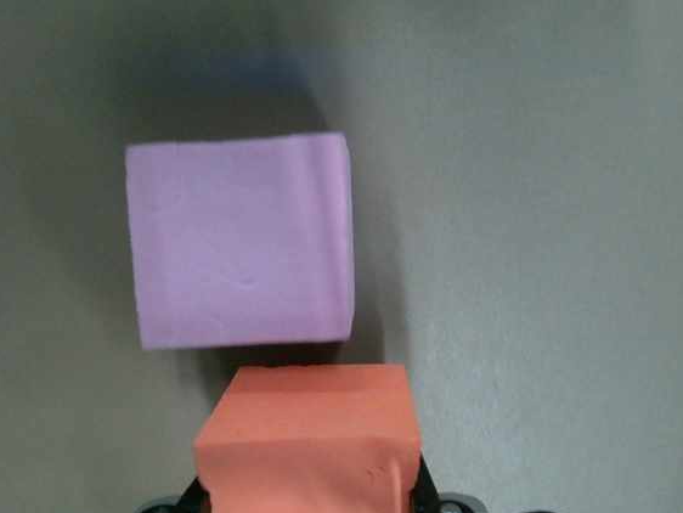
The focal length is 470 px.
<question>in the photo, does the pink block at [242, 224] have to go down or up to get to the orange block at [306, 450]?
A: down B: up</question>
<answer>A</answer>
<question>I need to know whether the pink block at [242, 224] is too wide for fingers that open to 120 millimeters. Is it?
A: Yes B: No</question>
<answer>B</answer>
